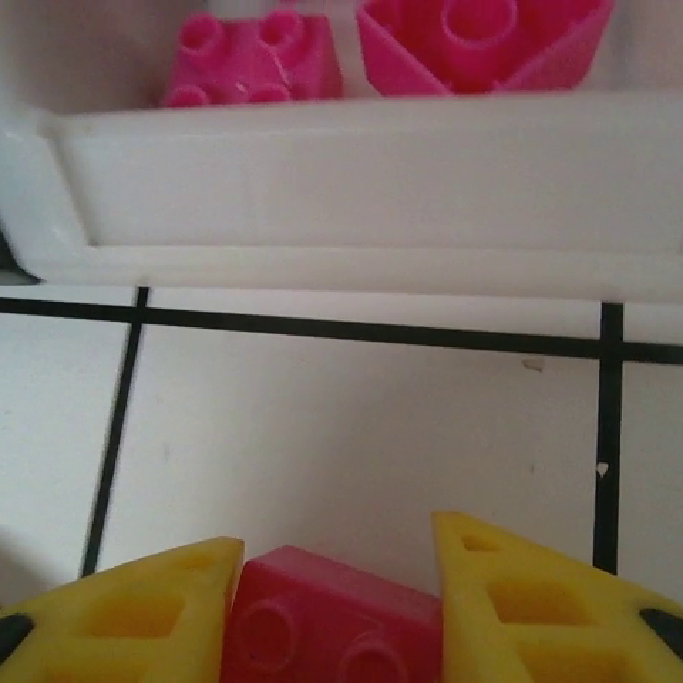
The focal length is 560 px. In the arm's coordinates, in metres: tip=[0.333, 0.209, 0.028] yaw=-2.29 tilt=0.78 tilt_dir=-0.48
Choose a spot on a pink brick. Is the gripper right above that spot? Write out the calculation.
Pink brick: at (335, 633)
Spot straight below the gripper: (326, 554)
Gap right in the image ~ 0.003 m
Gap up in the image ~ -0.011 m
Image right, in the arm's axes = (cos(yaw), sin(yaw)) = (cos(-2.29), sin(-2.29)) = (-0.659, -0.752)
Image up, in the arm's axes = (-sin(yaw), cos(yaw)) = (0.752, -0.659)
Move = gap right * image right + gap up * image up = 0.003 * (-0.659, -0.752) + (-0.011) * (0.752, -0.659) = (-0.010, 0.005) m
Target = tip + move = (0.333, 0.209) + (-0.010, 0.005) = (0.323, 0.214) m
Distance to move = sqrt((-0.010)**2 + 0.005**2) = 0.011 m
Lined up (within 0.02 m)? 0.011 < 0.02, so yes
